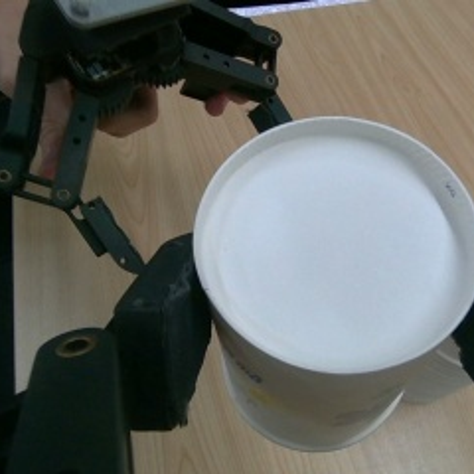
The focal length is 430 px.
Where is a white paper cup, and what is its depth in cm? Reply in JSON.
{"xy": [340, 243], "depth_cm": 7.8}
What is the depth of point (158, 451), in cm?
27.5
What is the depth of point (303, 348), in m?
0.069
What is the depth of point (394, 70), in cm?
48.0
